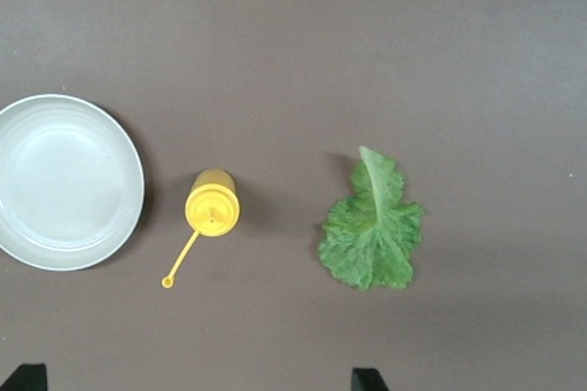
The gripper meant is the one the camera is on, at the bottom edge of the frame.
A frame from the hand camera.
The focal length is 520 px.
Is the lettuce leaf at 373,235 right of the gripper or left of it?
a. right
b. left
a
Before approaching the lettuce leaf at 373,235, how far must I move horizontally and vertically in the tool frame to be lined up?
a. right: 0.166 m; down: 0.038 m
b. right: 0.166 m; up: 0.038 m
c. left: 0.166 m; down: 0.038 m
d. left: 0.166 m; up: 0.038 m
a
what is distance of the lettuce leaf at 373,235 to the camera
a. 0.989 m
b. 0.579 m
b
